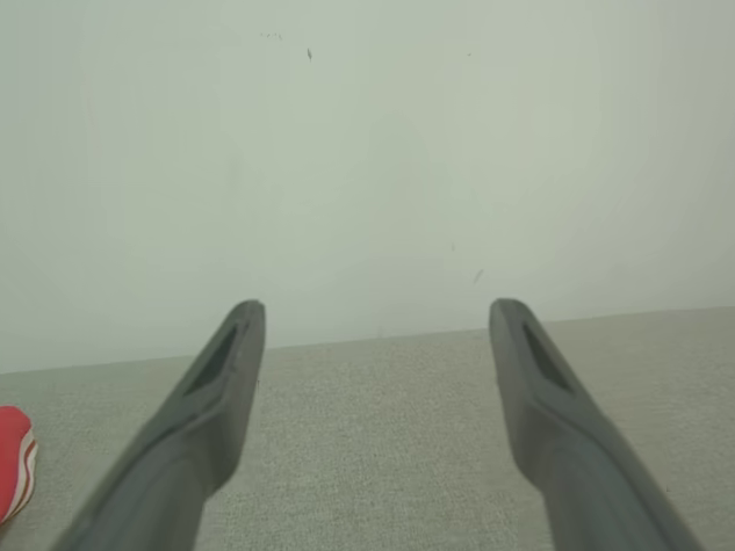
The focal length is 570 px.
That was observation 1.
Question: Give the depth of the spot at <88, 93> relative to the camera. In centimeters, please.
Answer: 56.8

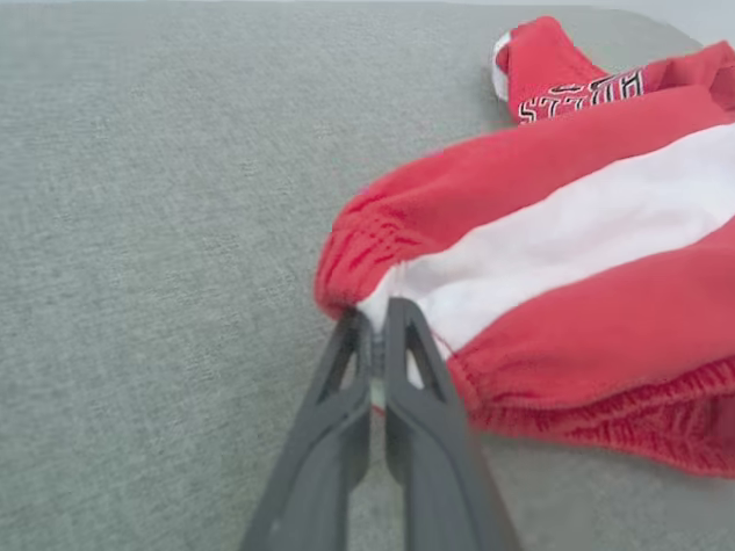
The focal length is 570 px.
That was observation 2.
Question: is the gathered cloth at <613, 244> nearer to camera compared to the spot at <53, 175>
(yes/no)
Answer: Yes.

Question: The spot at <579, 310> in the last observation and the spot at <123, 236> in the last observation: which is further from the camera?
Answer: spot at <123, 236> in the last observation

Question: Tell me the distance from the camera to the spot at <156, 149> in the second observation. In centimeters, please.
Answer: 22.9

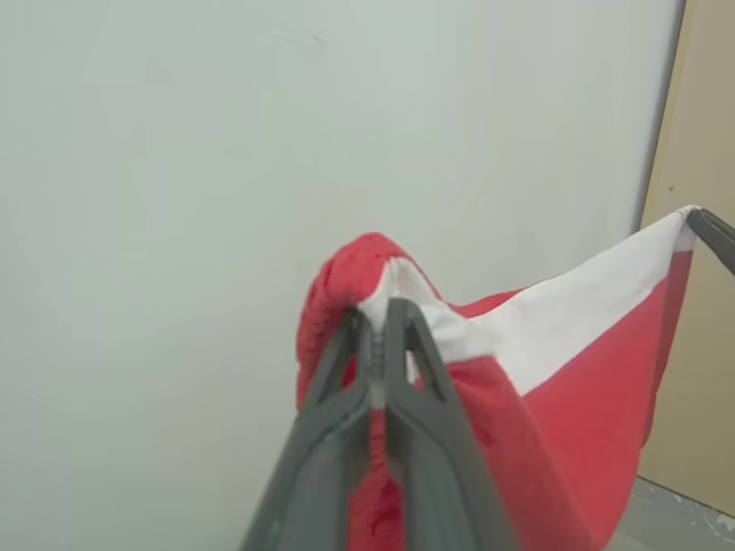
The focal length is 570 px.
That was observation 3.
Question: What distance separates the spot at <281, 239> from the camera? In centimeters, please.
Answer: 67.2

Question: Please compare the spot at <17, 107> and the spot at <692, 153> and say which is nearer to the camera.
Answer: spot at <17, 107>

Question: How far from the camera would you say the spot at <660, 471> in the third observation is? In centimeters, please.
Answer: 126.0

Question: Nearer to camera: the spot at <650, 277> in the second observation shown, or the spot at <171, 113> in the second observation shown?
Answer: spot at <650, 277> in the second observation shown

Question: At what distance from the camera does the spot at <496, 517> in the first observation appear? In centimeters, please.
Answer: 28.9

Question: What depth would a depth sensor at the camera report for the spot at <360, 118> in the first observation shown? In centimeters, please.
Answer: 60.9

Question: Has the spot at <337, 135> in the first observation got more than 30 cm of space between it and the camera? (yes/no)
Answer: Yes.

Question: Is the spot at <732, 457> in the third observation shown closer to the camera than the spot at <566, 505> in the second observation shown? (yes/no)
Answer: No.

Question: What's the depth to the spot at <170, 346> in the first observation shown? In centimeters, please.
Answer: 65.1

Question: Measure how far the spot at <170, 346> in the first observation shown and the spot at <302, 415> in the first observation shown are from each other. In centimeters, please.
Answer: 32.3

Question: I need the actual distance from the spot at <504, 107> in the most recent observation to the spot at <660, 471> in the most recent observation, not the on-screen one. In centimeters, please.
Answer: 90.9

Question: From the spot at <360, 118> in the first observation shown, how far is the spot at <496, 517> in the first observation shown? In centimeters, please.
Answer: 44.0

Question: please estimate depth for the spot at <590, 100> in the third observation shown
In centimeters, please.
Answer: 114.4

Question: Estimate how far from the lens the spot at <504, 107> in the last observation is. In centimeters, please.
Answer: 95.8

